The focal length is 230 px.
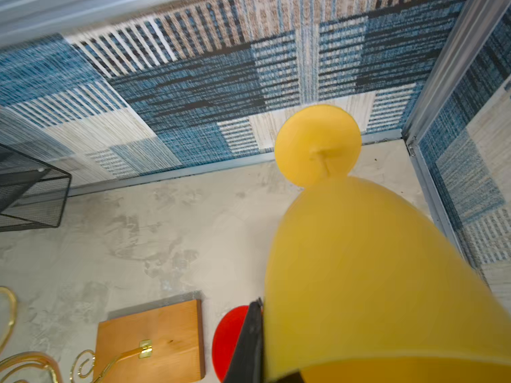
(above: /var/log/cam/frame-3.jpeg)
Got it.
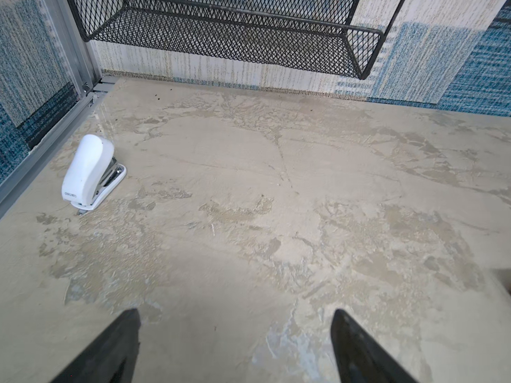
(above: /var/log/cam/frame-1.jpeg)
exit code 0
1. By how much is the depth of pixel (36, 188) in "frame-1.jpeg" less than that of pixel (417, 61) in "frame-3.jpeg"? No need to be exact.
0.17 m
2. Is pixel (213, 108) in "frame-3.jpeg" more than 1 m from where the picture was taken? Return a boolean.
false
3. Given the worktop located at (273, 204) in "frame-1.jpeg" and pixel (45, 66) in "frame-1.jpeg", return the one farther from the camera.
pixel (45, 66) in "frame-1.jpeg"
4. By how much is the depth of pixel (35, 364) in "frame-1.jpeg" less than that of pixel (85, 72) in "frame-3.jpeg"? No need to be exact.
0.25 m
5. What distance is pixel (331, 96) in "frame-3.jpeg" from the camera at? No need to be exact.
roughly 0.44 m
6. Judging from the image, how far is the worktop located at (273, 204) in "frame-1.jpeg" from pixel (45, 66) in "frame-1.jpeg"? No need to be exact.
roughly 0.38 m
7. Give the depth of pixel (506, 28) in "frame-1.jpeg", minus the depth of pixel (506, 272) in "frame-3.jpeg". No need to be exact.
0.06 m
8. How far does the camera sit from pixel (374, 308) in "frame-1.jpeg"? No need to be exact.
roughly 0.19 m
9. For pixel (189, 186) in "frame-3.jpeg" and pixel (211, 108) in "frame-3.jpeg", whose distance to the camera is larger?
pixel (189, 186) in "frame-3.jpeg"
